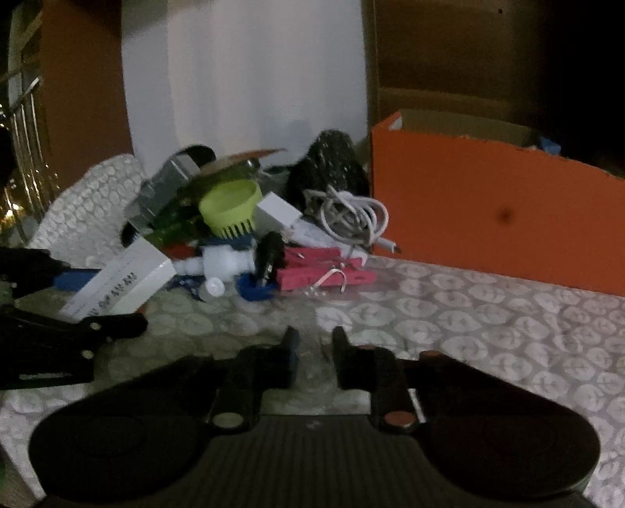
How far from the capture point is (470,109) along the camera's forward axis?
311 millimetres

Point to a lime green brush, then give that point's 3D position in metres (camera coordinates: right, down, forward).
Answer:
(231,211), at (-0.068, -0.045, 0.227)

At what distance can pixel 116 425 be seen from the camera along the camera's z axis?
0.153 feet

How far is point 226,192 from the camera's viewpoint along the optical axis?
0.25 meters

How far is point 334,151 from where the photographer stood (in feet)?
0.77

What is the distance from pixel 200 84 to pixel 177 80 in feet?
0.18

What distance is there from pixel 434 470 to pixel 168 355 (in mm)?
172

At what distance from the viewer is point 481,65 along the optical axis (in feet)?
0.89

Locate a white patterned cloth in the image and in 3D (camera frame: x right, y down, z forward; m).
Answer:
(487, 325), at (0.114, 0.039, 0.170)

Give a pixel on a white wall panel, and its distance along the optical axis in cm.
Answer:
[243, 78], 38.1 cm

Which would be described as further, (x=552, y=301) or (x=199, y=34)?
(x=199, y=34)

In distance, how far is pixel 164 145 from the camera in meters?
0.48

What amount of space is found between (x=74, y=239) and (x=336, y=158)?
1.428 ft

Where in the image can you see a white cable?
(351, 219)

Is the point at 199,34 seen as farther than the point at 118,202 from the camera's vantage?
No

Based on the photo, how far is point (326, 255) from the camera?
0.778 feet

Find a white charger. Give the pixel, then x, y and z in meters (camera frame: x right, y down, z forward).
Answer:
[277,213], at (-0.030, -0.042, 0.225)

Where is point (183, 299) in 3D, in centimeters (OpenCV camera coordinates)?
(-10.5, 2.5, 21.4)

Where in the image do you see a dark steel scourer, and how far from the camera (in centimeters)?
[328,168], 23.8 centimeters

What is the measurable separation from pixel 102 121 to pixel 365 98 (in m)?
0.48

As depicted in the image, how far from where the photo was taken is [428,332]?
0.564ft

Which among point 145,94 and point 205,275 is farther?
point 145,94

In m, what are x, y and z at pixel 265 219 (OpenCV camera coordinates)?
(-0.040, -0.038, 0.228)
